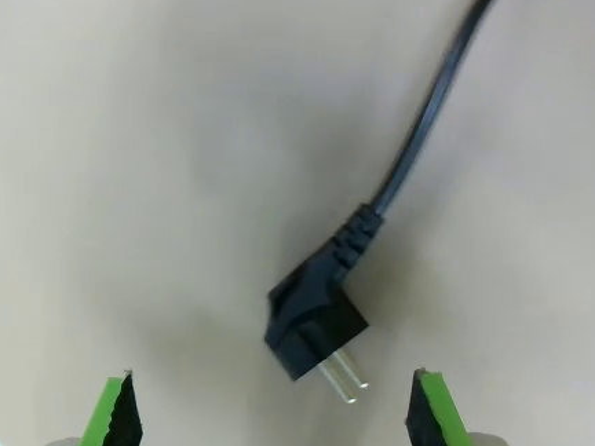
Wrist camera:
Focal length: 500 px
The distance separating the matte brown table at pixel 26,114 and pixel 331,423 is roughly 200 mm.
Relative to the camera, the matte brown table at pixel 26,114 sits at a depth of 208 mm.
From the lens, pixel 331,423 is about 208 mm away.
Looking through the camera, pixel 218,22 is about 193 mm away.
